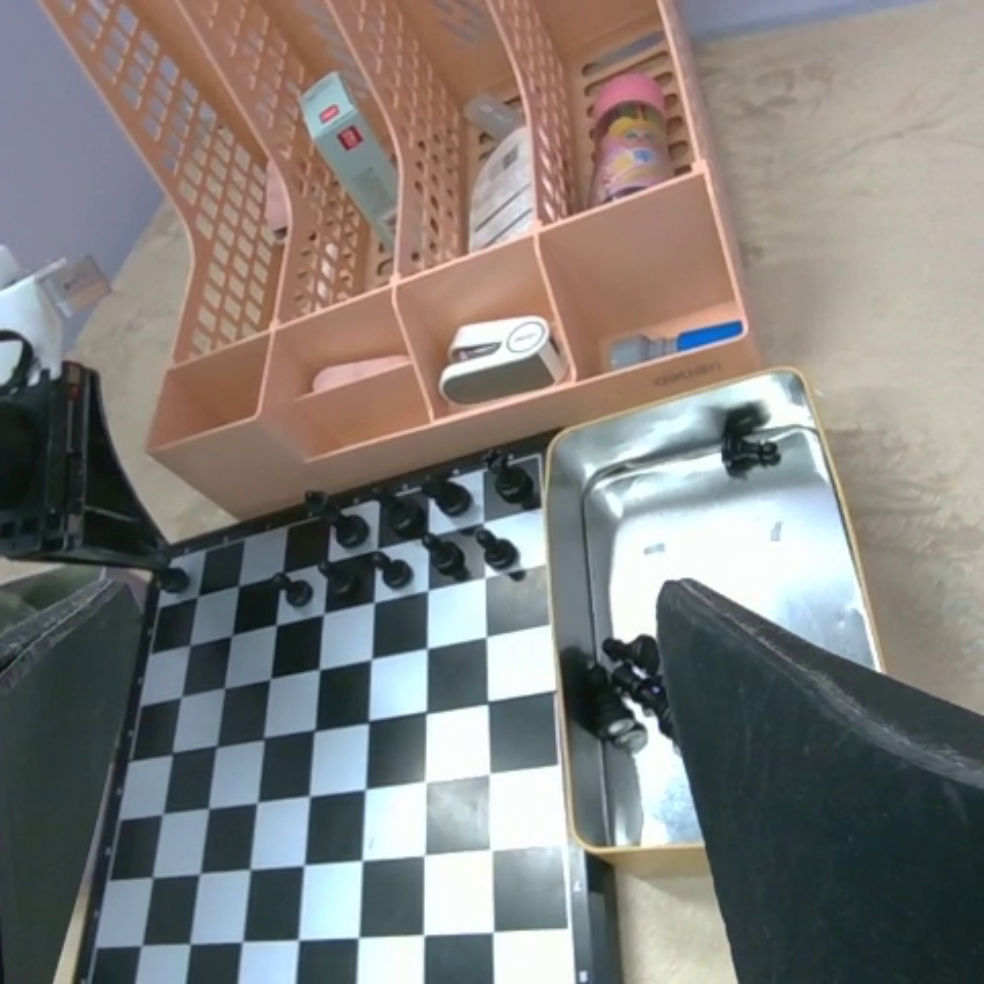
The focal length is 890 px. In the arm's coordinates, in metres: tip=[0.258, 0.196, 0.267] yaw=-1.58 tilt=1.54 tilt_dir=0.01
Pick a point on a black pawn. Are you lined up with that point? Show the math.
Black pawn: pixel (499, 552)
Where the gripper would land if lowered straight down: (750, 895)
Error right in the picture ~ -0.077 m
Error up in the picture ~ 0.160 m
Picture right, in the arm's axes = (cos(yaw), sin(yaw)) = (cos(-1.58), sin(-1.58)) = (-0.009, -1.000)
Picture up, in the arm's axes = (-sin(yaw), cos(yaw)) = (1.000, -0.009)
Move = error right * picture right + error up * picture up = -0.077 * (-0.009, -1.000) + 0.160 * (1.000, -0.009) = (0.161, 0.076) m
New position = tip + move = (0.258, 0.196) + (0.161, 0.076) = (0.419, 0.272) m
Length of the move = sqrt(0.161**2 + 0.076**2) = 0.178 m
Lined up (within 0.02 m)? 0.178 >= 0.02, so no
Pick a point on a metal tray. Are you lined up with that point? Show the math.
Metal tray: pixel (657, 521)
Where the gripper would land if lowered straight down: (750, 895)
Error right in the picture ~ -0.006 m
Error up in the picture ~ 0.167 m
Picture right, in the arm's axes = (cos(yaw), sin(yaw)) = (cos(-1.58), sin(-1.58)) = (-0.009, -1.000)
Picture up, in the arm's axes = (-sin(yaw), cos(yaw)) = (1.000, -0.009)
Move = error right * picture right + error up * picture up = -0.006 * (-0.009, -1.000) + 0.167 * (1.000, -0.009) = (0.167, 0.004) m
New position = tip + move = (0.258, 0.196) + (0.167, 0.004) = (0.425, 0.200) m
Length of the move = sqrt(0.167**2 + 0.004**2) = 0.167 m
Lined up (within 0.02 m)? 0.167 >= 0.02, so no
